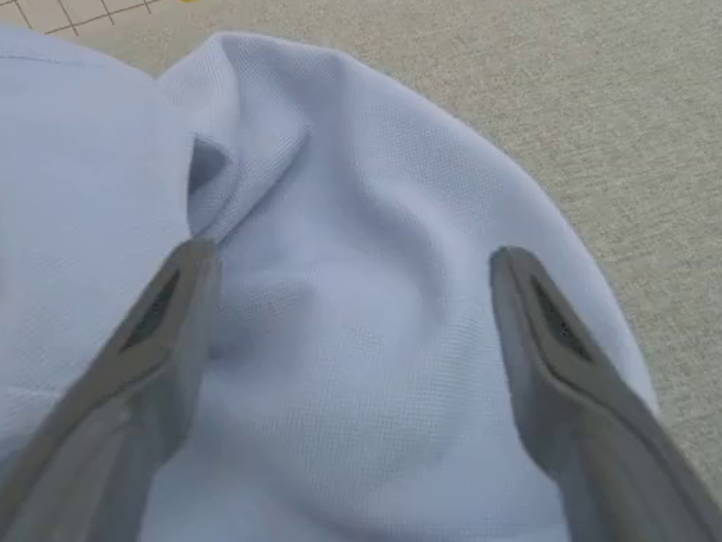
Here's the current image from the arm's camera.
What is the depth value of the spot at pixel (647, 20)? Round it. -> 24 cm
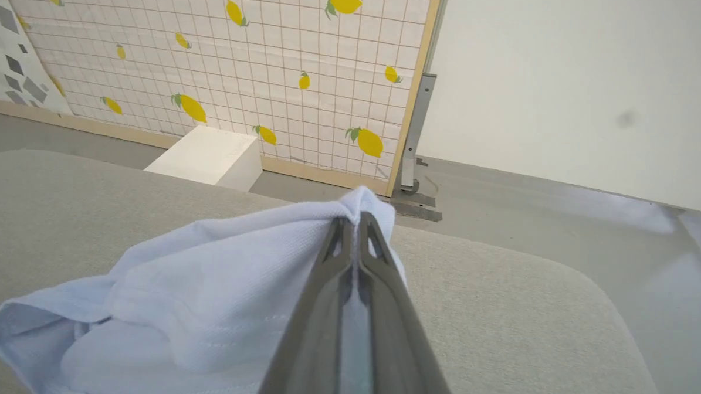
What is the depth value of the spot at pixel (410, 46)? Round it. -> 67 cm
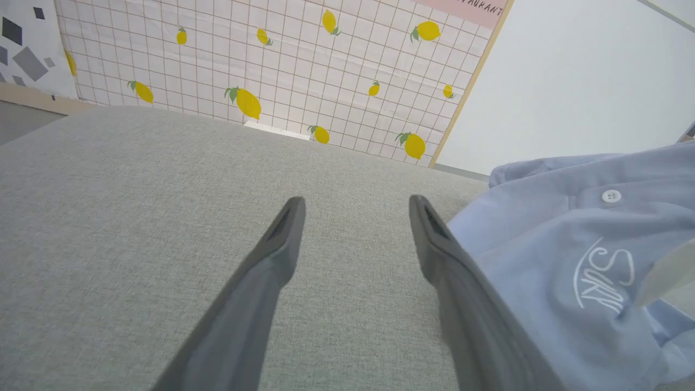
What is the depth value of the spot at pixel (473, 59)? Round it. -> 79 cm
